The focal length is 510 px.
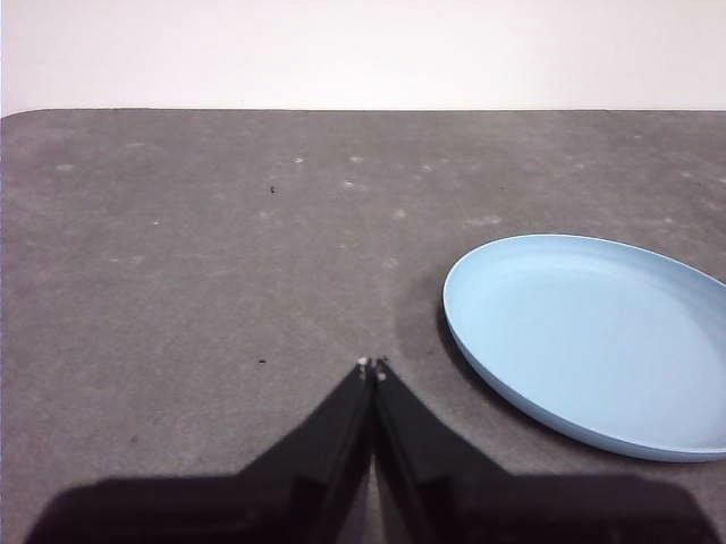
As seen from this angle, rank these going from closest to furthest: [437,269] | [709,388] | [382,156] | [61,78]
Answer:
[709,388] < [437,269] < [382,156] < [61,78]

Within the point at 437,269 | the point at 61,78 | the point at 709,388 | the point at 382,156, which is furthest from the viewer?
the point at 61,78

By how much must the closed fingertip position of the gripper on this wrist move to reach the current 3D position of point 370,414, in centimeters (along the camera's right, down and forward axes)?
(0.0, 0.4, -2.2)

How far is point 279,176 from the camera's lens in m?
0.54

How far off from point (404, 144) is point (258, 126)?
0.642ft

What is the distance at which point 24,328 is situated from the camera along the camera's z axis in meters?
0.32

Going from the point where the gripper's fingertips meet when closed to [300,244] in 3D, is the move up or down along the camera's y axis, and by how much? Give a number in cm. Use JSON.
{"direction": "up", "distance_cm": 5.0}

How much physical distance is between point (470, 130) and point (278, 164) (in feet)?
0.93

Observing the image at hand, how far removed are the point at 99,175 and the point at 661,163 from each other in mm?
634

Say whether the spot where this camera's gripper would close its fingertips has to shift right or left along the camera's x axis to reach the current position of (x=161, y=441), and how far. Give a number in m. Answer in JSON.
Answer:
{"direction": "left", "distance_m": 0.103}

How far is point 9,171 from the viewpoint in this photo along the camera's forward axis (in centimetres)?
52.0

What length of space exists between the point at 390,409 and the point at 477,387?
20.6cm

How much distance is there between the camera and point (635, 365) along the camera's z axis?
31.0 centimetres

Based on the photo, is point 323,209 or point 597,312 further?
point 323,209

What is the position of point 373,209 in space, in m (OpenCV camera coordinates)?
(0.002, -0.061, 0.488)

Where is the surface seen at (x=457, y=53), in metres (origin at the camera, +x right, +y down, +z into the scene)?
(0.124, -0.317, 0.748)

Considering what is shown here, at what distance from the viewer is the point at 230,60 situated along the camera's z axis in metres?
0.71

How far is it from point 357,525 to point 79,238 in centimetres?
39.3

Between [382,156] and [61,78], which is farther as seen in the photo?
[61,78]

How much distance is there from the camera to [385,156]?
1.987 feet

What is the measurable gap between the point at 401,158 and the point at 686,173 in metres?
0.33

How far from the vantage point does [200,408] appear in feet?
0.89

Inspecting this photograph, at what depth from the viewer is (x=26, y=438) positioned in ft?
0.82

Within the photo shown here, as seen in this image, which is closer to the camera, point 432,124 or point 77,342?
point 77,342

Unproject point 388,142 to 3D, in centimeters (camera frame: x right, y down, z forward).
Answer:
(2.1, -16.6, 65.4)

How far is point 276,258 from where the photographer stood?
15.83 inches

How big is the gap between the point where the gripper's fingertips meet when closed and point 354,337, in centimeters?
19.4
